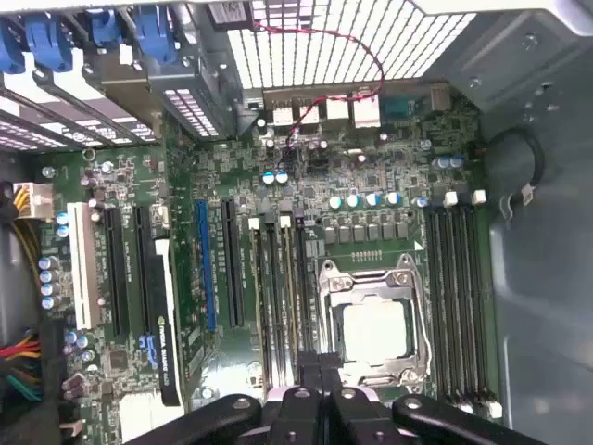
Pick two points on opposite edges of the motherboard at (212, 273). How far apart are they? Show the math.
Real size ≈ 31.6 cm
Opposite edges: (43, 285), (489, 256)
Apparent size = √((489 − 43)² + (285 − 256)²) = 447 px
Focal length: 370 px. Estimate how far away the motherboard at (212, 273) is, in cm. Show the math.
Distance = focal length × real size ÷ apparent size = 370 × 31.6 ÷ 447 = 26.2 cm
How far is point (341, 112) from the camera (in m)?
0.223
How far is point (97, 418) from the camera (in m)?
0.258
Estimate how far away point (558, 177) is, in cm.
20.1
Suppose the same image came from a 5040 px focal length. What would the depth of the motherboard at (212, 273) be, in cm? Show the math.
Distance = focal length × real size ÷ apparent size = 5040 × 31.6 ÷ 447 = 356.3 cm
